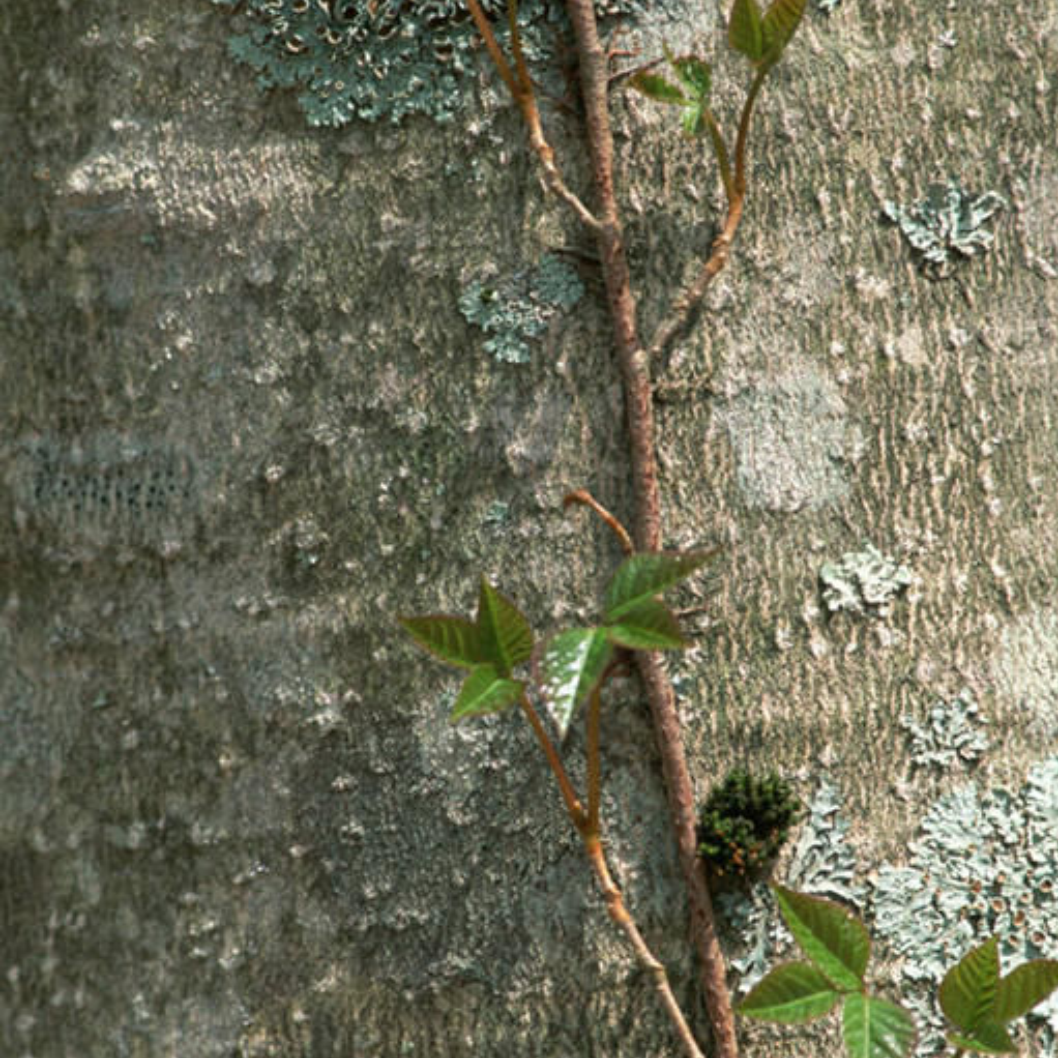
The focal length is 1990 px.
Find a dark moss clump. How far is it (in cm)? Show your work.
Location: (746, 823)
Endpoints: (711, 868), (781, 777)
Span in pixels = sqrt((781 - 711)^2 + (868 - 777)^2) = 115 px
True span: about 3.1 cm
Depth = focal length * true span / span in pixels = 1990 * 3.1 / 115 = 53.6 cm
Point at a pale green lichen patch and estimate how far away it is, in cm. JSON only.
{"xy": [1036, 880], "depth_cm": 55.7}
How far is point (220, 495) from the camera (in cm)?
55.4
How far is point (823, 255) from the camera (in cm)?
55.7
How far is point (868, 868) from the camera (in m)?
0.548
